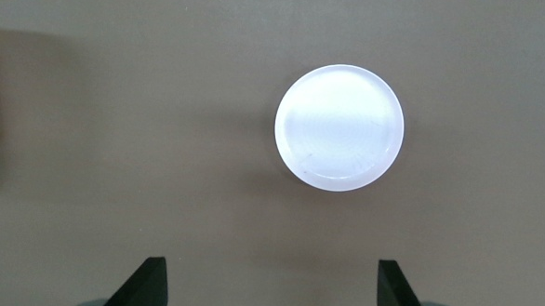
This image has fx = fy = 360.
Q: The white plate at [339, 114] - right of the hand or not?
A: Yes
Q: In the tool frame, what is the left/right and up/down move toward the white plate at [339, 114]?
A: To line the gripper up with the white plate at [339, 114] in its own frame, it should move 72 mm to the right and 50 mm up.
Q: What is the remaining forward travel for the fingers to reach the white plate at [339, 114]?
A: In the pointing direction, the distance still to close between the jaws and the white plate at [339, 114] is 369 mm.
